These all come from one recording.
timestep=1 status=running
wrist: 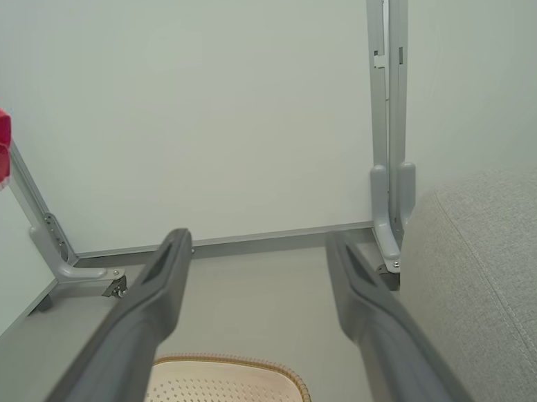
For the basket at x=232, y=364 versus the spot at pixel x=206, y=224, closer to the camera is the basket at x=232, y=364.
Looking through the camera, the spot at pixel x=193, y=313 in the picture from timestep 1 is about 845 mm away.
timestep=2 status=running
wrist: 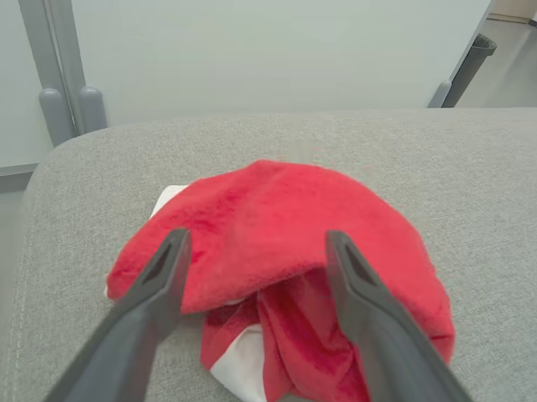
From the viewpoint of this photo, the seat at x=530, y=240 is 305 mm away.
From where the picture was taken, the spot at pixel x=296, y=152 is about 348 mm away.
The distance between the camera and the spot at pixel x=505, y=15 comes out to 3290 mm.
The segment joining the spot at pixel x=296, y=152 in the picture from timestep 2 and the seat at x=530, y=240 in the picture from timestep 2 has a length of 221 mm.
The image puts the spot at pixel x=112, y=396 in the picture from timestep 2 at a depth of 59 mm.
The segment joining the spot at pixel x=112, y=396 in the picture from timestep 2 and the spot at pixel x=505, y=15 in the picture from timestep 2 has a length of 4320 mm.
